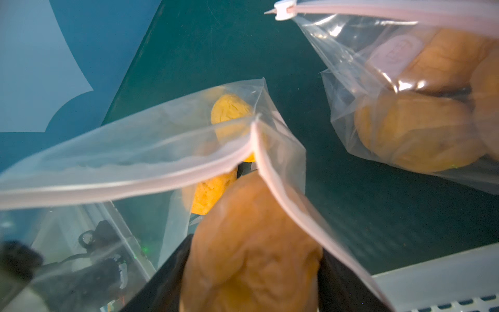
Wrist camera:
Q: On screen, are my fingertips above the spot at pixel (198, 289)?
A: yes
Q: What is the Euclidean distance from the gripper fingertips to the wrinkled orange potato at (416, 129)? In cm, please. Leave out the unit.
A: 15.2
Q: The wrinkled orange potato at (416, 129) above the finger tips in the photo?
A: yes
